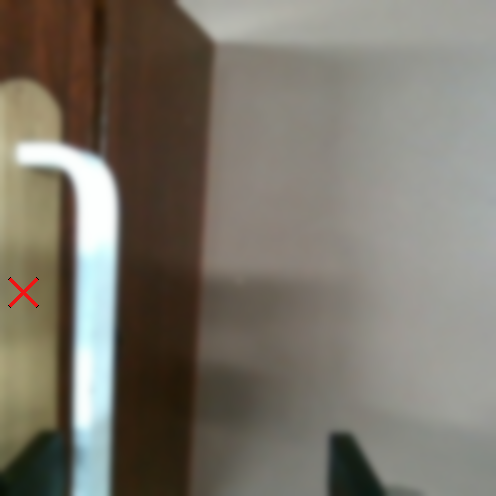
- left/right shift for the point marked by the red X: Left: 0.059m.
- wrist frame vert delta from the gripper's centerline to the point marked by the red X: Up: 0.060m.
